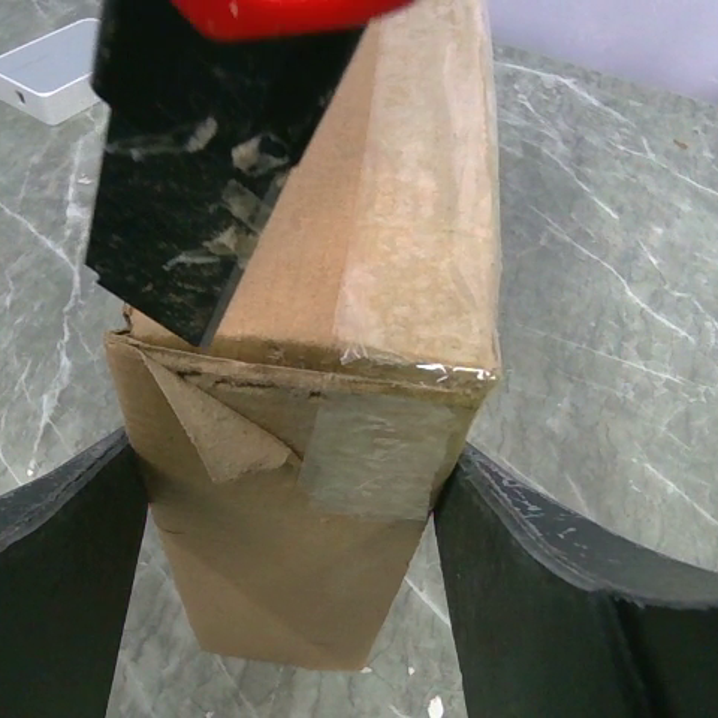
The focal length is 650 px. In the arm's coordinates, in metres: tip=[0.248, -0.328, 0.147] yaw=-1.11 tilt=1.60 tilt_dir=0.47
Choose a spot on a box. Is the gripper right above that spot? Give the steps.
Box: at (296, 425)
Where the gripper would land: (293, 438)
Error right in the image ≈ 0.001 m
Error up in the image ≈ -0.021 m, ignoring height (the point only appears above the landing spot because of the viewpoint)
Image right, in the arm's axes = (cos(yaw), sin(yaw)) = (cos(-1.11), sin(-1.11)) = (0.445, -0.896)
Image up, in the arm's axes = (-sin(yaw), cos(yaw)) = (0.896, 0.445)
Move = error right · image right + error up · image up = 0.001 · (0.445, -0.896) + (-0.021) · (0.896, 0.445) = (-0.018, -0.010) m
Target = tip + move = (0.248, -0.328) + (-0.018, -0.010) = (0.230, -0.338) m
Distance to move = √((-0.018)² + (-0.010)²) = 0.021 m
Lined up (within 0.02 m)? 0.021 ≥ 0.02, so no
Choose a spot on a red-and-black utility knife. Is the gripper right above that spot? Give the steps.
Red-and-black utility knife: at (217, 71)
Where the gripper would land: (293, 438)
Error right in the image ≈ -0.006 m
Error up in the image ≈ -0.030 m, ignoring height (the point only appears above the landing spot because of the viewpoint)
Image right, in the arm's axes = (cos(yaw), sin(yaw)) = (cos(-1.11), sin(-1.11)) = (0.445, -0.896)
Image up, in the arm's axes = (-sin(yaw), cos(yaw)) = (0.896, 0.445)
Move = error right · image right + error up · image up = -0.006 · (0.445, -0.896) + (-0.030) · (0.896, 0.445) = (-0.030, -0.008) m
Target = tip + move = (0.248, -0.328) + (-0.030, -0.008) = (0.218, -0.336) m
Distance to move = √((-0.030)² + (-0.008)²) = 0.031 m
Lined up (within 0.02 m)? 0.031 ≥ 0.02, so no
